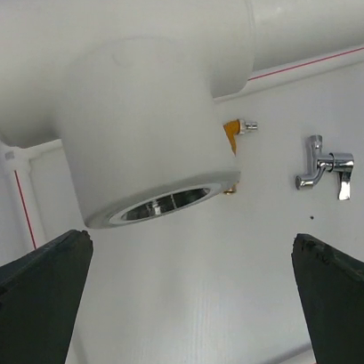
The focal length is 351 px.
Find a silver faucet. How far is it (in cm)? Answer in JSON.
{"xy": [324, 166], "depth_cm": 48.3}
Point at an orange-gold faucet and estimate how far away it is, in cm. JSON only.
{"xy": [237, 128], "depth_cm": 48.7}
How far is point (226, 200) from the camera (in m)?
0.475
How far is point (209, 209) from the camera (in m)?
0.469
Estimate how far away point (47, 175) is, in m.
0.460
